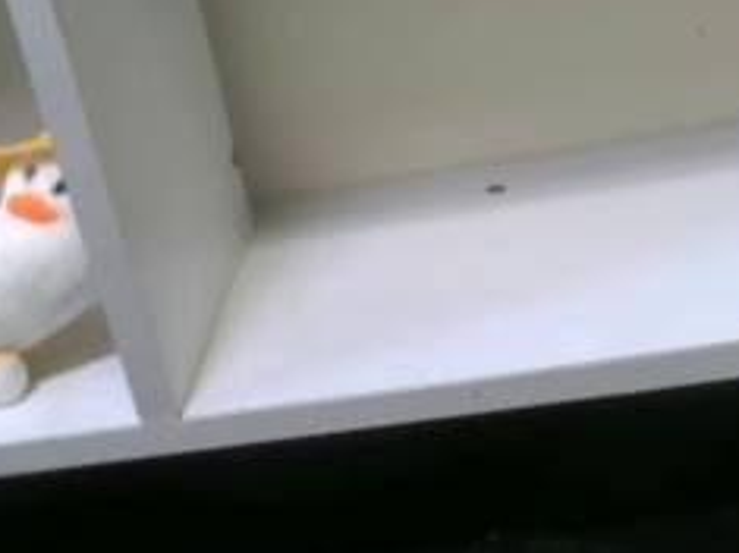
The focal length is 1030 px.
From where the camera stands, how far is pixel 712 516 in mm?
368

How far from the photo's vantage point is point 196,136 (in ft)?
1.325

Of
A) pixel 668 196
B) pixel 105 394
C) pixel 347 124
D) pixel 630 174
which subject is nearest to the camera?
pixel 105 394

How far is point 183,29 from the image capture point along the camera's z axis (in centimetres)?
41.7

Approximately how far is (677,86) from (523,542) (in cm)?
23.1

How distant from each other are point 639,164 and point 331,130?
0.141 m

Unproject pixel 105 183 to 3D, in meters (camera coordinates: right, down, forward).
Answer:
(-0.075, -0.026, 0.292)

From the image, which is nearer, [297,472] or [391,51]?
[297,472]

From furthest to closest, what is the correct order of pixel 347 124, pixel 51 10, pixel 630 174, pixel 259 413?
1. pixel 347 124
2. pixel 630 174
3. pixel 259 413
4. pixel 51 10

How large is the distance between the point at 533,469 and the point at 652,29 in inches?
8.15

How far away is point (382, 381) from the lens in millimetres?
319

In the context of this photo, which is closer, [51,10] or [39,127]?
[51,10]

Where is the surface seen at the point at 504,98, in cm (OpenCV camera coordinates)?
(6.2, -8.1, 48.7)

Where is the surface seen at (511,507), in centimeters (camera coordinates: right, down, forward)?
(5.4, 8.8, 39.0)

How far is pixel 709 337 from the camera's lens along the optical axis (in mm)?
309

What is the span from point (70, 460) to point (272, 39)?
228mm

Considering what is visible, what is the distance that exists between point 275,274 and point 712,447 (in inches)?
7.29

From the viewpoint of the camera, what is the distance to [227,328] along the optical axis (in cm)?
37.7

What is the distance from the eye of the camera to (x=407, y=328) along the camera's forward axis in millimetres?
352

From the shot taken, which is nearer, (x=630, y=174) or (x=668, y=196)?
(x=668, y=196)

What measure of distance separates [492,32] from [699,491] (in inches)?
8.71

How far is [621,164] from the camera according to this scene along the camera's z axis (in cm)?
46.4

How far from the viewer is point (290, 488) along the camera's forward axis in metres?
0.427
